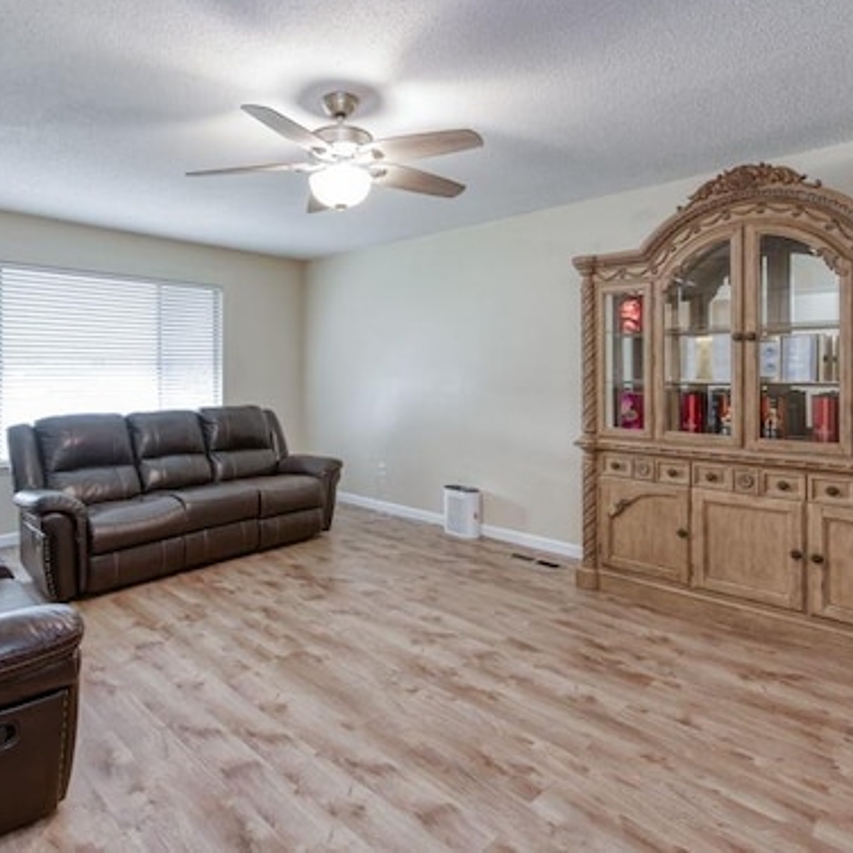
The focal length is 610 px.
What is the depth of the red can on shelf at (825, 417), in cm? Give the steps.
Endpoints: (825, 392), (826, 443)
Actual size ≈ 25.4 cm
Size in pixels = sqrt((826 - 825)^2 + (443 - 392)^2) = 51 px
Distance = focal length * actual size / size in pixels = 610 * 25.4 / 51 = 303.8 cm
